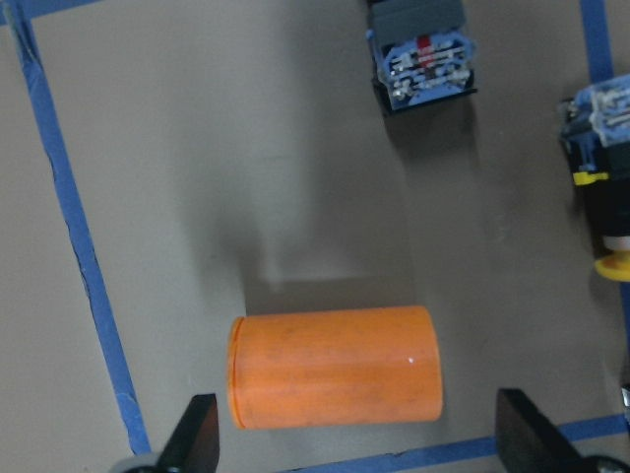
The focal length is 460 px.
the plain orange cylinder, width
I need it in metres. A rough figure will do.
I'd say 0.04 metres.
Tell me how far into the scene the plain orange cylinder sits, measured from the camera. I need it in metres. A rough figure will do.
Somewhere near 0.17 metres.
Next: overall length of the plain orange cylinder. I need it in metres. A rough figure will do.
Roughly 0.08 metres at its longest.
